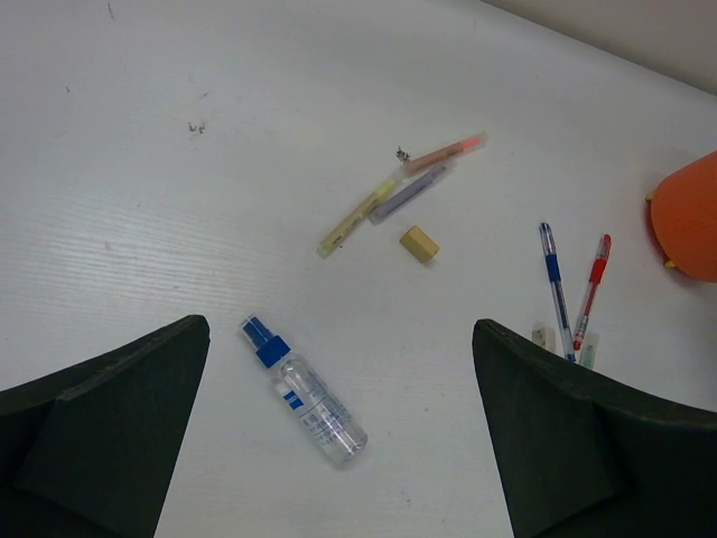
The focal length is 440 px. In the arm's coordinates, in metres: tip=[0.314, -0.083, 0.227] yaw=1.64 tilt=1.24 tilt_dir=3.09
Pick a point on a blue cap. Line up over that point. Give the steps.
Blue cap: pixel (270, 348)
Spot straight below the gripper: (253, 383)
Offset right in the picture ≈ 0.008 m
Offset up in the picture ≈ 0.024 m
Picture right, in the arm's axes = (cos(yaw), sin(yaw)) = (cos(1.64), sin(1.64)) = (-0.069, 0.998)
Picture up, in the arm's axes = (-sin(yaw), cos(yaw)) = (-0.998, -0.069)
Move = offset right * picture right + offset up * picture up = 0.008 * (-0.069, 0.998) + 0.024 * (-0.998, -0.069) = (-0.025, 0.006) m
New position = tip + move = (0.314, -0.083) + (-0.025, 0.006) = (0.289, -0.077) m
Distance to move = sqrt((-0.025)^2 + 0.006^2) = 0.026 m
Lined up to begin with (within 0.02 m)? 0.026 >= 0.02, so no
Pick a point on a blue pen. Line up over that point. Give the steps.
Blue pen: pixel (546, 234)
Spot straight below the gripper: (253, 383)
Offset right in the picture ≈ 0.295 m
Offset up in the picture ≈ 0.166 m
Picture right, in the arm's axes = (cos(yaw), sin(yaw)) = (cos(1.64), sin(1.64)) = (-0.069, 0.998)
Picture up, in the arm's axes = (-sin(yaw), cos(yaw)) = (-0.998, -0.069)
Move = offset right * picture right + offset up * picture up = 0.295 * (-0.069, 0.998) + 0.166 * (-0.998, -0.069) = (-0.186, 0.283) m
New position = tip + move = (0.314, -0.083) + (-0.186, 0.283) = (0.128, 0.200) m
Distance to move = sqrt((-0.186)^2 + 0.283^2) = 0.339 m
Lined up to begin with (within 0.02 m)? 0.339 >= 0.02, so no
